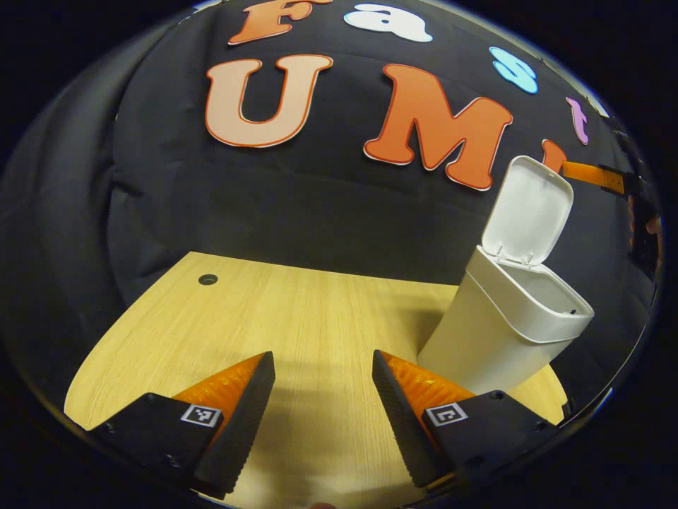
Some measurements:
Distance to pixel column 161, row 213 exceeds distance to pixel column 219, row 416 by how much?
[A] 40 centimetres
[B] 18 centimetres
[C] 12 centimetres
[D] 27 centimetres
[A] 40 centimetres
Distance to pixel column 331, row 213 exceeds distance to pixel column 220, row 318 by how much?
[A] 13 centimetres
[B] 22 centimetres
[A] 13 centimetres
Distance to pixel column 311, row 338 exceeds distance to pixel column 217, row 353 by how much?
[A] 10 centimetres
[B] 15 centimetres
[A] 10 centimetres
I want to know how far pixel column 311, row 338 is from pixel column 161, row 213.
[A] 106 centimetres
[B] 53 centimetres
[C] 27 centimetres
[B] 53 centimetres
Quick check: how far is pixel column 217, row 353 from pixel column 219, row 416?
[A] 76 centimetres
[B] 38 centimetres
[B] 38 centimetres
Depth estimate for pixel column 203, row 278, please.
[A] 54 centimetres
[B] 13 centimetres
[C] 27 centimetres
[A] 54 centimetres
